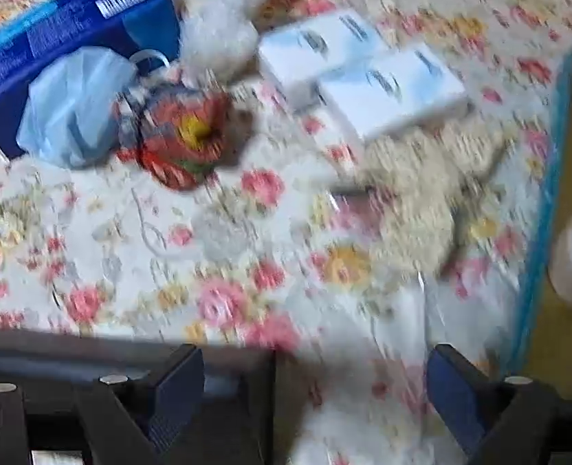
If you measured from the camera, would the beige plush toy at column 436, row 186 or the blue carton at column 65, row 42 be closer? The beige plush toy
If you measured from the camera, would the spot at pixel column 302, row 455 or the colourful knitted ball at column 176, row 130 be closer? The spot at pixel column 302, row 455
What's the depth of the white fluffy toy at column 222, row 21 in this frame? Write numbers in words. Thirty centimetres
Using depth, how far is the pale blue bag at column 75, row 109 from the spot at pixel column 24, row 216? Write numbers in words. Eight centimetres
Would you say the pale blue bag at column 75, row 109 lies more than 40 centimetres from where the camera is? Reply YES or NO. NO
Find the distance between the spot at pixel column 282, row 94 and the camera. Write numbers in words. Thirty centimetres
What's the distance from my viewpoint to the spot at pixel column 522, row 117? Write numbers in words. Twenty-nine centimetres
